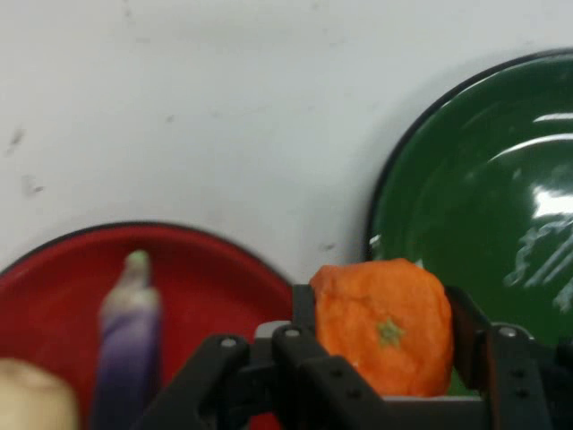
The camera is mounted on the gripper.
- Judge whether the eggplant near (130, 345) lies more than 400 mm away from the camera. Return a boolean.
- false
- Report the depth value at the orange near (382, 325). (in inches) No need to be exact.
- Estimated at 6 in.
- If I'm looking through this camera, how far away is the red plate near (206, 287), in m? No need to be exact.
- The depth is 0.30 m.
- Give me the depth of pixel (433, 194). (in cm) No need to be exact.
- 30 cm or so.
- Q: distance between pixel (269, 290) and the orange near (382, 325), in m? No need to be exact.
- Approximately 0.12 m.
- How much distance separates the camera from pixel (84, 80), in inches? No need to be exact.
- Roughly 14 in from the viewpoint.
